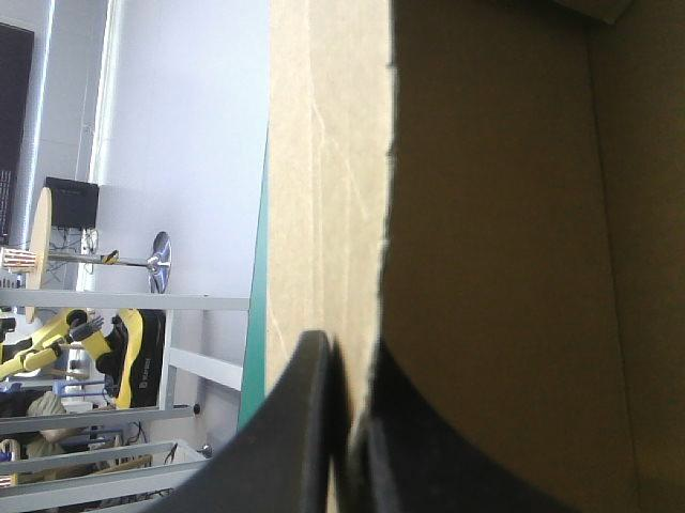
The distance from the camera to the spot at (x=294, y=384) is 9cm.
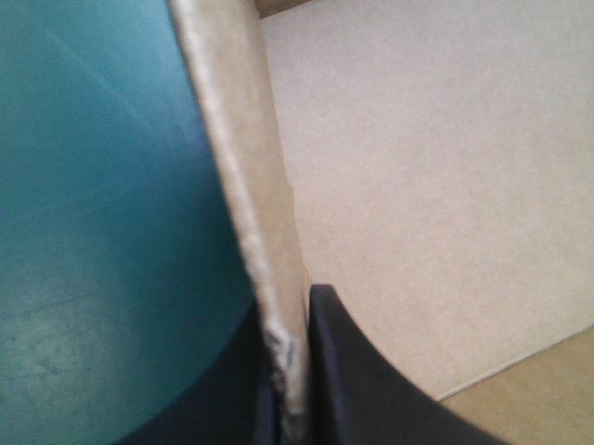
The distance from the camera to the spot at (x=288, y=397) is 8cm.
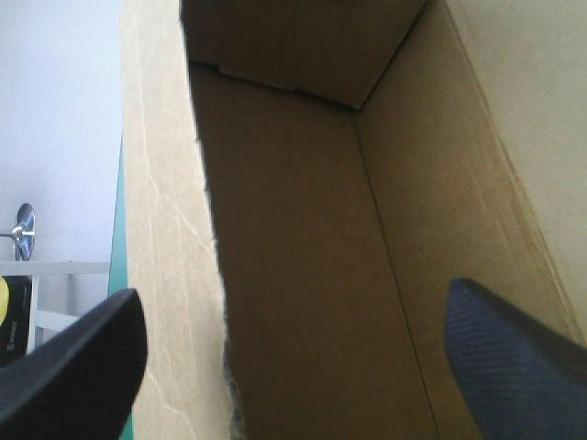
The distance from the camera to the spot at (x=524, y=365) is 8cm.
